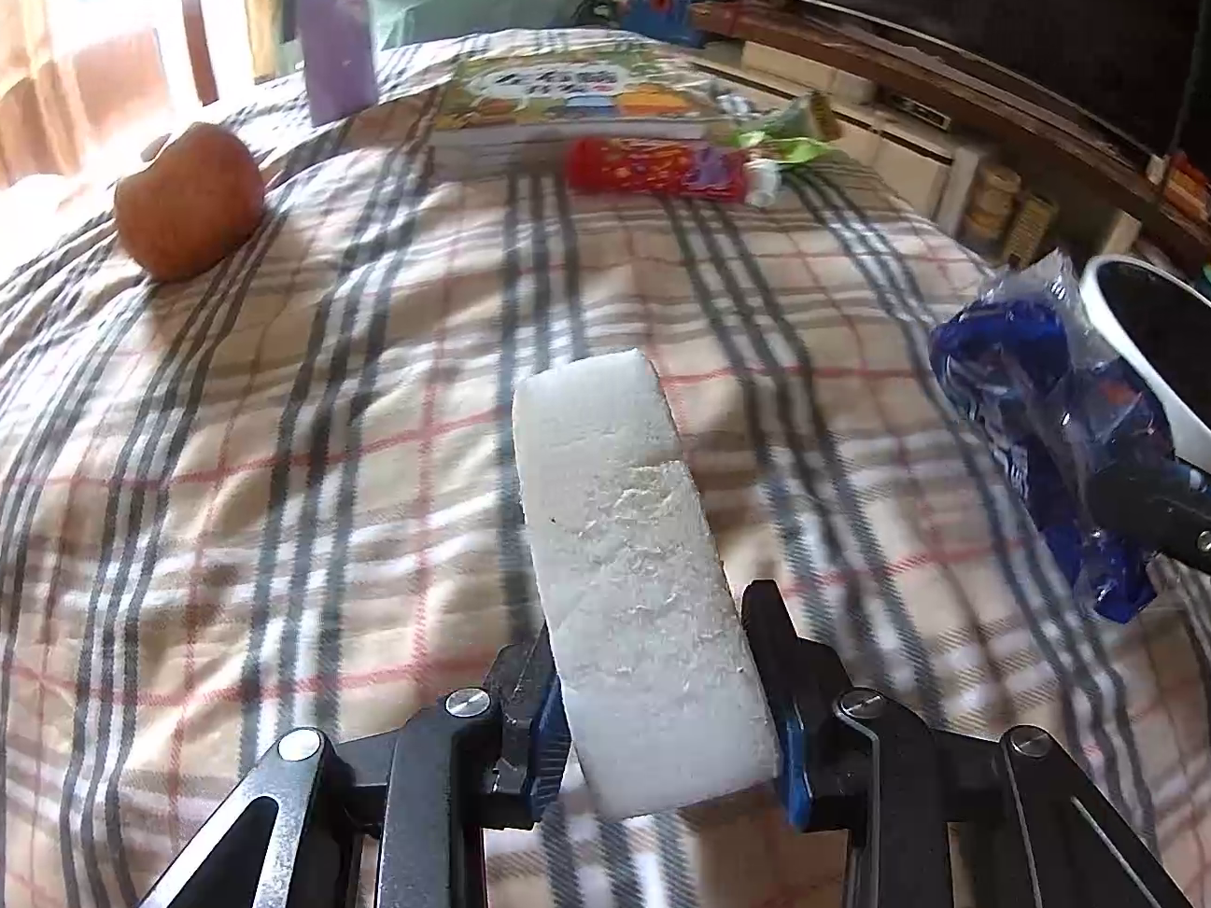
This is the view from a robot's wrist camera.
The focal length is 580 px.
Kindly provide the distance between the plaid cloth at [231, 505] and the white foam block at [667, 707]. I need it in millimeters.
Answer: 153 mm
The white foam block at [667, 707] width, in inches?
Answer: 1.1 in
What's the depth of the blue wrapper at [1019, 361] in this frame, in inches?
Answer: 5.0 in
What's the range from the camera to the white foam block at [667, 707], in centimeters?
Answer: 7.5 cm
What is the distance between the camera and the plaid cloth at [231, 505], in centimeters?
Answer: 14.3 cm
